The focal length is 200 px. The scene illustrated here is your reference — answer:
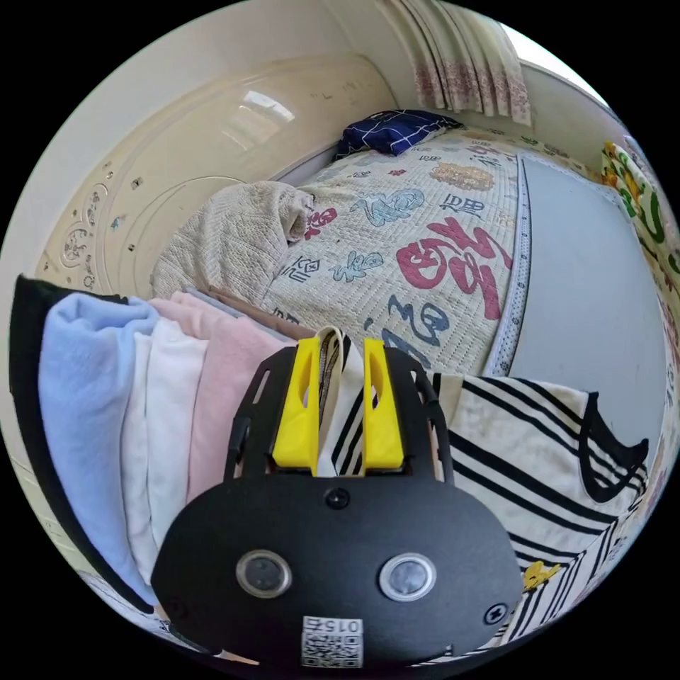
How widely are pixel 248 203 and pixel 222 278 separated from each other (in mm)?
262

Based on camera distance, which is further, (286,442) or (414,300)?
(414,300)

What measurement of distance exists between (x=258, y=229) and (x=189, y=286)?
0.231 metres

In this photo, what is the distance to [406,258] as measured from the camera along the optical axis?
0.352 meters

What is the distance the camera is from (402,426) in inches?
2.73

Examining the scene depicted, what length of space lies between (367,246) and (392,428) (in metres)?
0.414

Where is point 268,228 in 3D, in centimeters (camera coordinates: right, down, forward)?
(-17.9, -29.1, 42.7)

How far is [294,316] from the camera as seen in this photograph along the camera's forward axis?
1.266 feet

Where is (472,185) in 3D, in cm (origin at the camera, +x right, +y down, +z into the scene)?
(37.4, -45.5, 38.2)

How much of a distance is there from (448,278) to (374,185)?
441 mm

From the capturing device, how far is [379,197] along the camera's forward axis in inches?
18.30

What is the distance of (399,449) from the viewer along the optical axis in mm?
62

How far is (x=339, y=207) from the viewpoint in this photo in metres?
0.499

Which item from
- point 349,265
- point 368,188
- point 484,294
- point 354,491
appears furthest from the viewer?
point 368,188

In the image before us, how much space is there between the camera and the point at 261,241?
427 mm

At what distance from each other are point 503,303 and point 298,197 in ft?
1.898

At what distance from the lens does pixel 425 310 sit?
0.300 metres

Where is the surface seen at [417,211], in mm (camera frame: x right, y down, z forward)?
(184, -323, 396)

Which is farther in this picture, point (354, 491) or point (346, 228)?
point (346, 228)

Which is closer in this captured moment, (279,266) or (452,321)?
(452,321)

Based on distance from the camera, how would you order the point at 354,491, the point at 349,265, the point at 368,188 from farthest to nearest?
the point at 368,188
the point at 349,265
the point at 354,491

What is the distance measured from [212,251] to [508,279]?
2.166 ft

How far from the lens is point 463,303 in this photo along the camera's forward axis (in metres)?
0.280
